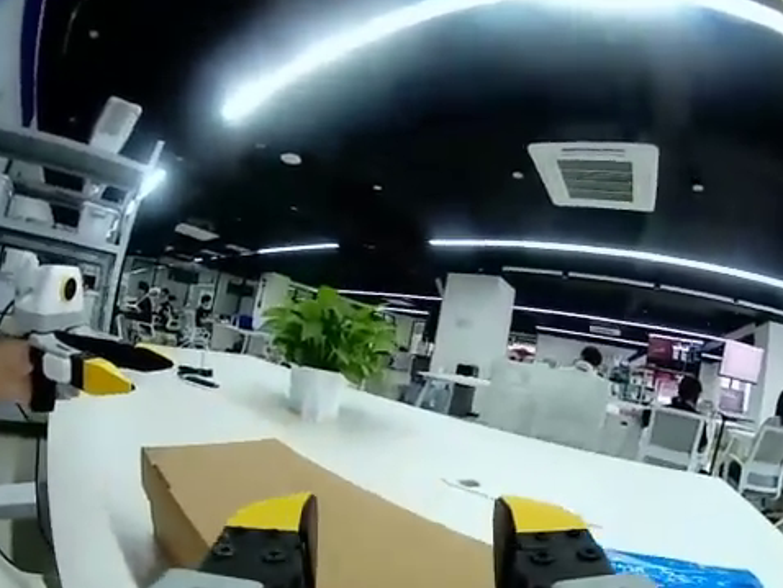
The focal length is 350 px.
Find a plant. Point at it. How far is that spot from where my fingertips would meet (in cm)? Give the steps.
Where the fingertips would meet: pixel (423, 486), depth ≈ 12.8 cm
Plant: pixel (325, 331), depth ≈ 80.4 cm
Ahead = object depth - fingertip depth = 80.4 - 12.8 = 67.6 cm
Right of the fingertips ≈ -17.5 cm
Down from the fingertips ≈ -8.9 cm
Straight-line distance = sqrt(ahead^2 + right^2 + down^2) = sqrt(67.6^2 + (-17.5)^2 + (-8.9)^2) = 70.4 cm
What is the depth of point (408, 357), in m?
5.90
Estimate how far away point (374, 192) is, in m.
3.46
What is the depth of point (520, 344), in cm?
537.0
